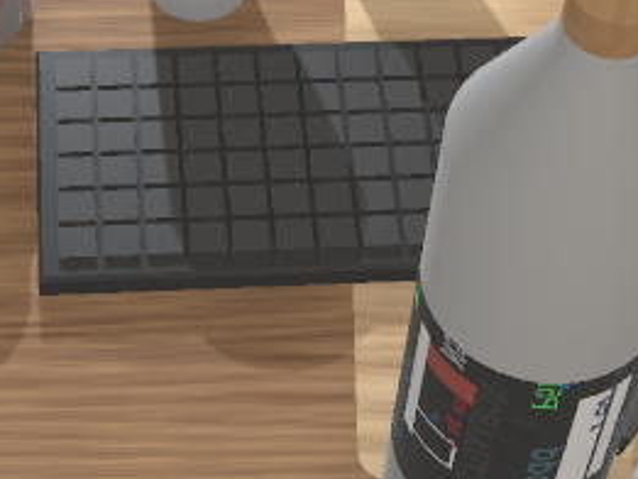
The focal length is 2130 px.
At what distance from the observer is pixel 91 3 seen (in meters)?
1.027

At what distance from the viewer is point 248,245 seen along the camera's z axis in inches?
36.65

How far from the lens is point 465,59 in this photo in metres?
0.999

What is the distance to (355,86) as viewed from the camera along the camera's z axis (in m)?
0.985
